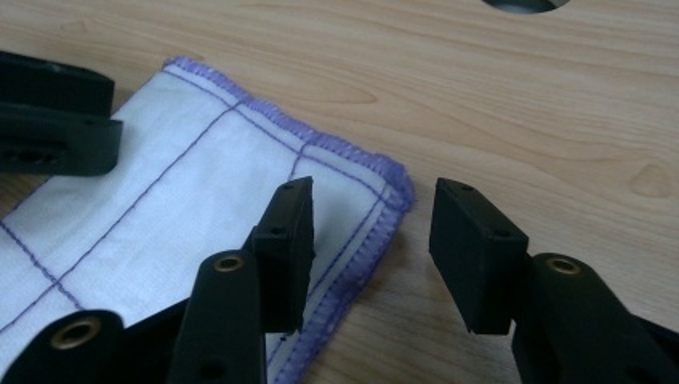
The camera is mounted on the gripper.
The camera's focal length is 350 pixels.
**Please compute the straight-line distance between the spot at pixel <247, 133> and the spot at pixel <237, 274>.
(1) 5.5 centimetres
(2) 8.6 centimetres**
2

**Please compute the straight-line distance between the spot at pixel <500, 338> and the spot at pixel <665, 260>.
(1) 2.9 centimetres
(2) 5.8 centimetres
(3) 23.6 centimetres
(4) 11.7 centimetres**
2

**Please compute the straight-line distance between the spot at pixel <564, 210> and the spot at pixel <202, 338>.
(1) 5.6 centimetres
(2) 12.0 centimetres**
2

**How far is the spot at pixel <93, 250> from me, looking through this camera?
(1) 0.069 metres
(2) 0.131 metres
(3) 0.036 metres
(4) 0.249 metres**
2

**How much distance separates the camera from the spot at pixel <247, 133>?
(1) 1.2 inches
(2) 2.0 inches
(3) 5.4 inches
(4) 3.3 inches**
3

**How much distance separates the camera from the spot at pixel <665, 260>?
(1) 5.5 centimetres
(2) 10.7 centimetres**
2

